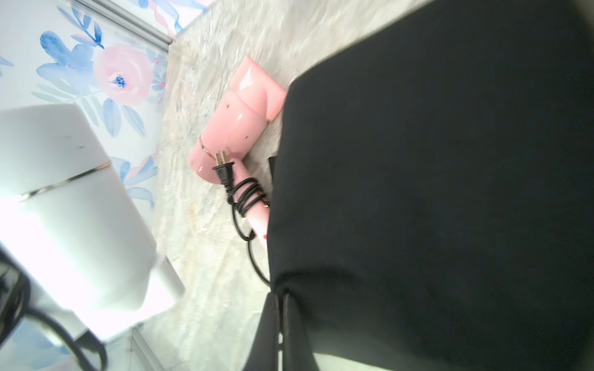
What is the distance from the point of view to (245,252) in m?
0.303

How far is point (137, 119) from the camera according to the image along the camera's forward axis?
0.562 m

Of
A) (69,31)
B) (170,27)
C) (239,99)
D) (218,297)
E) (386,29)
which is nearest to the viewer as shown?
(386,29)

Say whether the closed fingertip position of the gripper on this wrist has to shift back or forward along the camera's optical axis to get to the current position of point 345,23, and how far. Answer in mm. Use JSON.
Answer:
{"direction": "forward", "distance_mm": 136}

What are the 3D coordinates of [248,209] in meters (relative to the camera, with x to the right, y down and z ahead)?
(-0.044, 0.027, 0.254)

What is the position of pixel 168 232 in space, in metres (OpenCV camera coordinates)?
(-0.258, 0.098, 0.466)

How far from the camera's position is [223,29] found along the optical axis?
394mm

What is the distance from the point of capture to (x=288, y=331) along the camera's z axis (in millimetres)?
69

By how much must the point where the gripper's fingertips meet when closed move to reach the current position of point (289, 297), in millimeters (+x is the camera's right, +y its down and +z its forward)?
(2, -7, -8)

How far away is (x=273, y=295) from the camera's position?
0.089 m

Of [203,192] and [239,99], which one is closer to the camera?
[239,99]

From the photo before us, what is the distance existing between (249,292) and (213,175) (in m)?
0.160

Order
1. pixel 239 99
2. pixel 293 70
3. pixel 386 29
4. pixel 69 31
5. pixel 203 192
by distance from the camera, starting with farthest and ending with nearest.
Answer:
pixel 69 31
pixel 203 192
pixel 293 70
pixel 239 99
pixel 386 29

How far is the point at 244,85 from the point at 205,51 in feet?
0.875

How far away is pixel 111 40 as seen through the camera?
0.516m

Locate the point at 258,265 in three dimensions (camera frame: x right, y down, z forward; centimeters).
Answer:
(-3.5, 10.2, 28.4)

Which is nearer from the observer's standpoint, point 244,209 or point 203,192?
point 244,209

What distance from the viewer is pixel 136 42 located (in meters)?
0.552

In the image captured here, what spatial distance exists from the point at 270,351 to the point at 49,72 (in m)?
0.682

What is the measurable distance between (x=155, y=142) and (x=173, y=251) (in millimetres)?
318

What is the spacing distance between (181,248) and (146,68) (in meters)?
0.479

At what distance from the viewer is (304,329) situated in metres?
0.071

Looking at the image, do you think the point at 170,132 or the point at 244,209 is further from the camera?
the point at 170,132

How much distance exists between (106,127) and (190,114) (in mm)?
249

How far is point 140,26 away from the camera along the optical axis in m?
0.541

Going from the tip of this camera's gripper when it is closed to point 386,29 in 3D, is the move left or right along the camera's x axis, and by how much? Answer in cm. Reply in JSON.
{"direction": "right", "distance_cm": 9.2}

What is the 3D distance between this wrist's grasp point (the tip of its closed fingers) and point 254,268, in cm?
20.3
